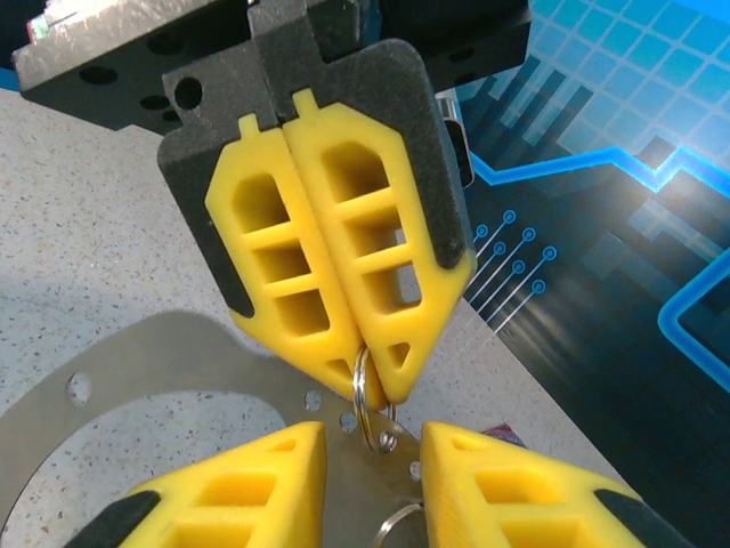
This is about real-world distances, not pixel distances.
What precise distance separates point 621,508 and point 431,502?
0.032 meters

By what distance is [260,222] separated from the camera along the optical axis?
0.286ft

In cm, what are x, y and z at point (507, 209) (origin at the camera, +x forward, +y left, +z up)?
(59.1, -18.6, 9.2)

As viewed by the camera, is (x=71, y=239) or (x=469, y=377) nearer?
(x=71, y=239)

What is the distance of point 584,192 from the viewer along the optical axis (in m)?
0.523

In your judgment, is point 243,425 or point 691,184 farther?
point 691,184

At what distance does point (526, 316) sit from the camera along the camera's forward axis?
0.568 m

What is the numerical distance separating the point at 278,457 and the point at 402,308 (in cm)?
3.5

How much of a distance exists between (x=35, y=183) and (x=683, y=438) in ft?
2.126

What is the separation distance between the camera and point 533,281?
0.562m

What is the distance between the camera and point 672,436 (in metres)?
0.454

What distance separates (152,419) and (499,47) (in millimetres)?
265

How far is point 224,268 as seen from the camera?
0.289 feet

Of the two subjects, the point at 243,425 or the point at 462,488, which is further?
the point at 243,425

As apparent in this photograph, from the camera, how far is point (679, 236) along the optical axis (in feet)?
1.497

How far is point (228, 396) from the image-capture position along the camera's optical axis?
307 millimetres

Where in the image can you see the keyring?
[362, 394]

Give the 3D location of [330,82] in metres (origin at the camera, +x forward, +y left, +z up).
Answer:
(0.071, 0.006, 0.031)
